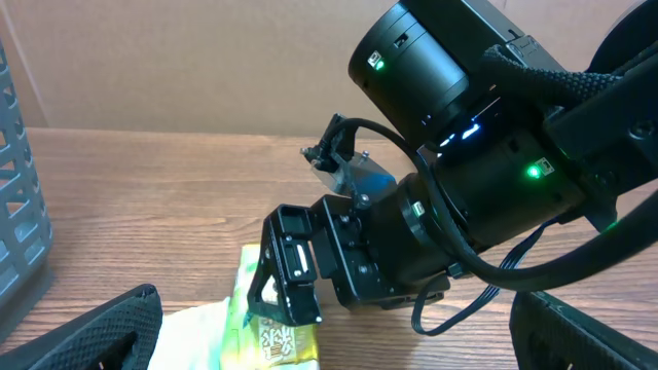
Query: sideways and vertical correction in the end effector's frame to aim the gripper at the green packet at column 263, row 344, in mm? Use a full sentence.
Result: Aligning the claw with the green packet at column 263, row 344 in the gripper's frame takes 40 millimetres to the left and 106 millimetres down.
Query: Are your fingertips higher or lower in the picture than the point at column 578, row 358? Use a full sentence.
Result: The fingertips are higher in the picture.
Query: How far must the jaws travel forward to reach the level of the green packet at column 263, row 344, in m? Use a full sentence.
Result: To be level with the green packet at column 263, row 344, the gripper must still advance 0.070 metres.
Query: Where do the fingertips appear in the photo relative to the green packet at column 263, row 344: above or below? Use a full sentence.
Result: In the photo, the fingertips are above the green packet at column 263, row 344.
